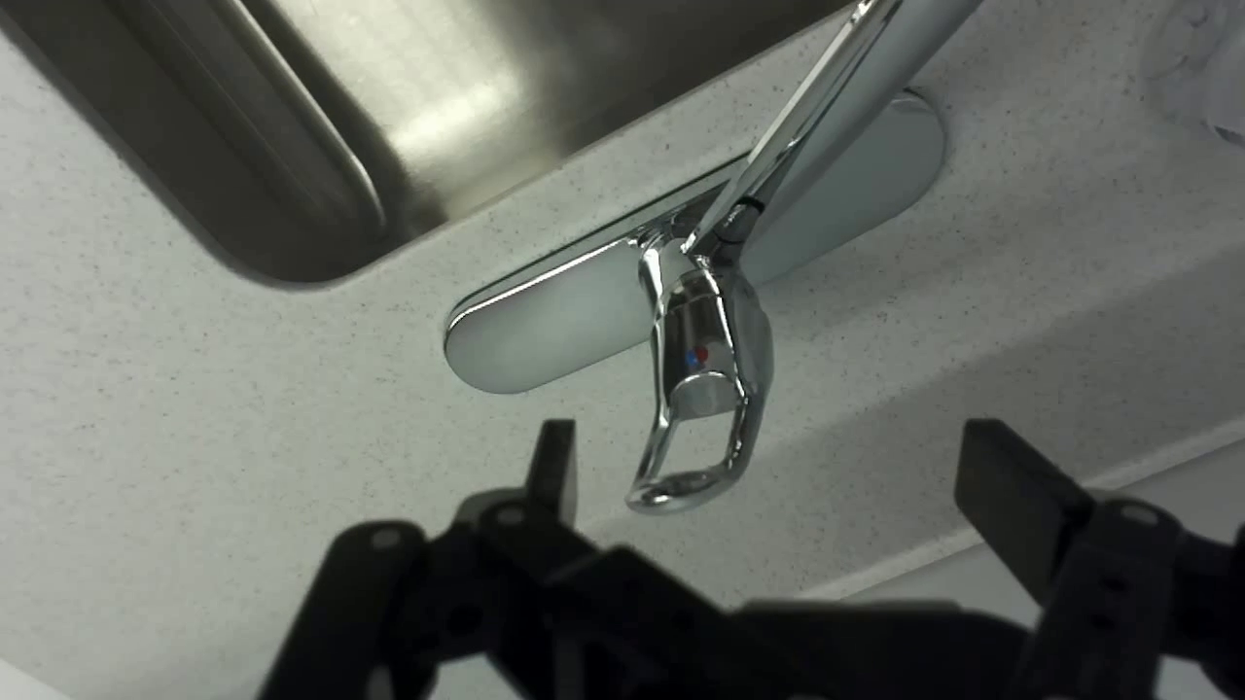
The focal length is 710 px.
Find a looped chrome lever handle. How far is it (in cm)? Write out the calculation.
Pixel: (711, 338)
Edge pixels: (655, 372), (771, 377)
Span in the image = √((771 - 655)² + (377 - 372)²) = 116 px
Physical span ≈ 4.2 cm
Distance from the camera = focal length · physical span / span in the image = 710 · 4.2 / 116 = 25.7 cm
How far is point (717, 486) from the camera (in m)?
0.184
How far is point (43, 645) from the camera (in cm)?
44.6
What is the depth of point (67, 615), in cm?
43.5
